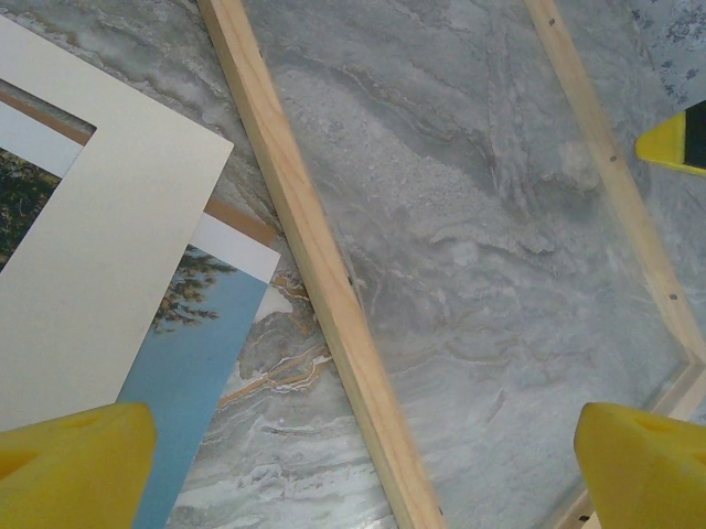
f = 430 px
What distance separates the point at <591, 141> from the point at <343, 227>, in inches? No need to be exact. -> 12
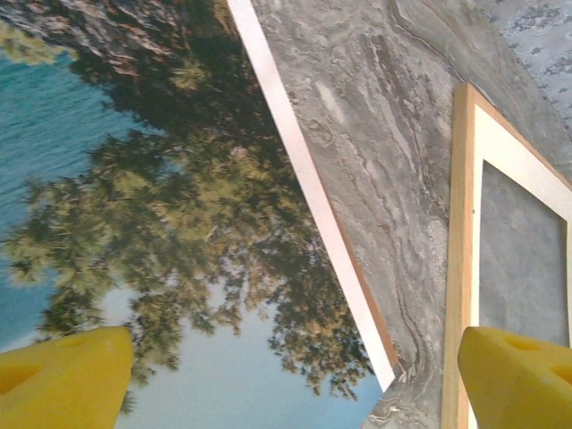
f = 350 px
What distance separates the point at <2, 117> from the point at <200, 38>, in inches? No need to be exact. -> 4
